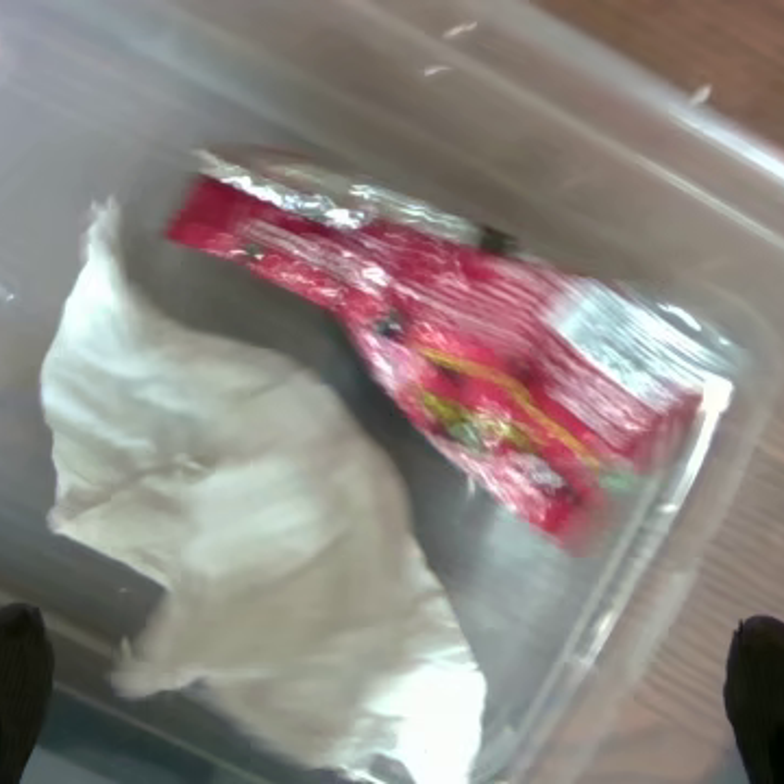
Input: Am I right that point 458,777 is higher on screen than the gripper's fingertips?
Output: No.
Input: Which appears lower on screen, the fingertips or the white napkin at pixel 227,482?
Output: The fingertips are lower in the picture.
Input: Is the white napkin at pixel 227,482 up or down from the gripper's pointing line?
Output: It's down.
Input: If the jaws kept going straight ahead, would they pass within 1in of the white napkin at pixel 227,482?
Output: no
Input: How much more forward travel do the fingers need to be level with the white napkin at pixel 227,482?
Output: Roughly 78mm ahead of the tips.
